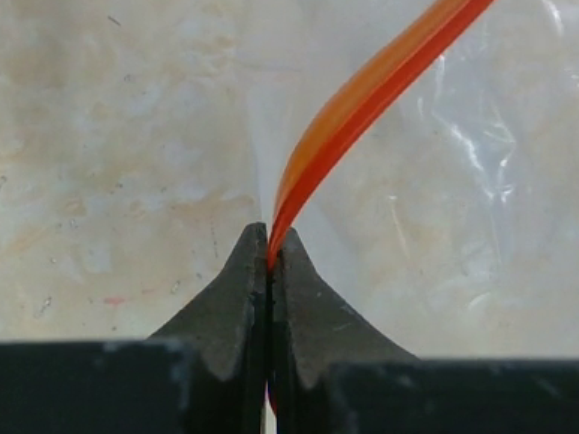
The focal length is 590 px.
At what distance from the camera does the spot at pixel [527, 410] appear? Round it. 3 cm.
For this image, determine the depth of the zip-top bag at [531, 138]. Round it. 38 cm.
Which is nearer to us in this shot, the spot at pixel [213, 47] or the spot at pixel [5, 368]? The spot at pixel [5, 368].
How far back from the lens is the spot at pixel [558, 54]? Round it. 40 cm.
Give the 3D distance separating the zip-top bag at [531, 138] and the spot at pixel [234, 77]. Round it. 20 cm.
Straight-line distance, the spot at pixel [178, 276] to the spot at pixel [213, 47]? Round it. 12 cm.
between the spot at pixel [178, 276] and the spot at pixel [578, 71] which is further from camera The spot at pixel [578, 71].
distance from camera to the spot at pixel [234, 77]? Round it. 31 cm.
